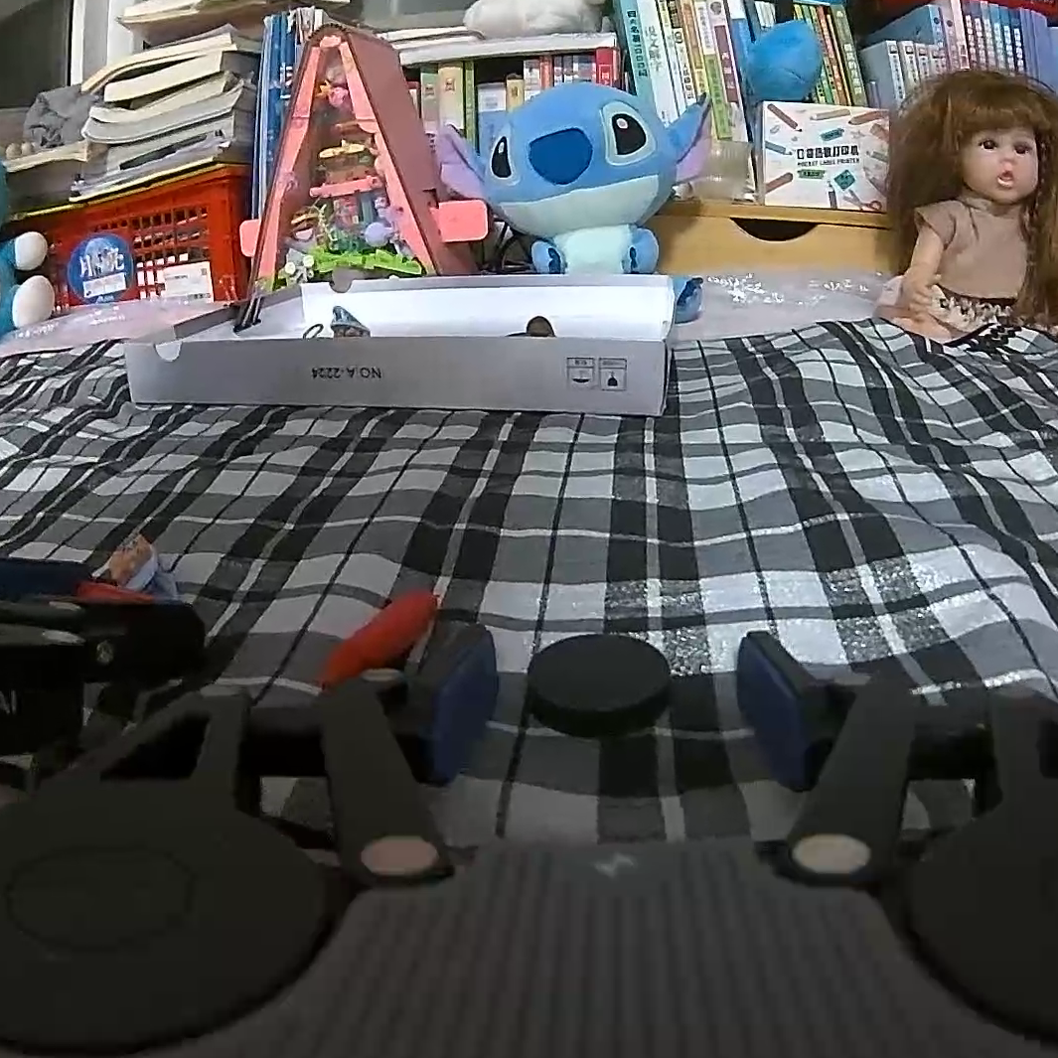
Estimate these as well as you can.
With y pointing up, when moving the mouse from the Stitch plush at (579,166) to the black disc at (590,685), is the vertical offset negative or positive?
Negative.
If the photo were rotated 180 degrees, which side of the black disc would the doll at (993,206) be on, right or left?
Left.
Towing the black disc and the Stitch plush away from the lens together, is the black disc the trailing one?
Yes.
Drawing a vertical divider line midway between the black disc and the doll, which side of it is the black disc on, right or left?
Left.
Viewed upside down, would the black disc look higher in the photo than the Stitch plush?
Yes.
Towing the Stitch plush and the black disc away from the lens together, is the Stitch plush the trailing one?
No.
